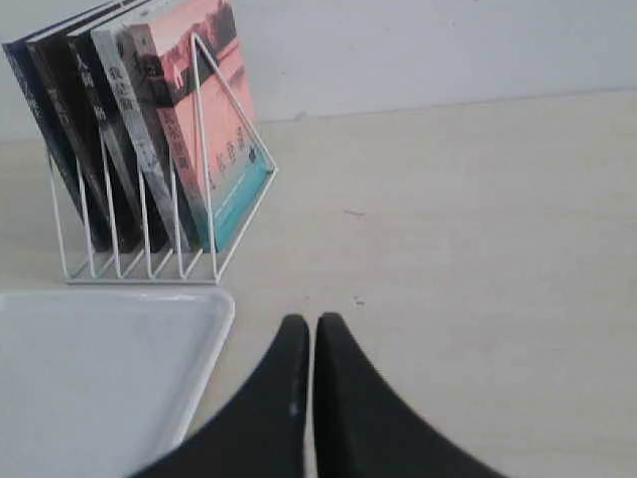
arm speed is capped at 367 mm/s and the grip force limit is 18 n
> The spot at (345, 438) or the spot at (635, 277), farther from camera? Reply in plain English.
Looks like the spot at (635, 277).
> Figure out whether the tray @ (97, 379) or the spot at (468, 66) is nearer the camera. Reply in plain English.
That's the tray @ (97, 379).
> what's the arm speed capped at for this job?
367 mm/s
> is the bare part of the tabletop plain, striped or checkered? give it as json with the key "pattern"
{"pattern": "plain"}
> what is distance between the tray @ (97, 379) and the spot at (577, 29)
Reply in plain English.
About 59.8 cm apart.
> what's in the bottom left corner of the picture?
a pale, shallow tray
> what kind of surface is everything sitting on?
a light wooden-looking tabletop
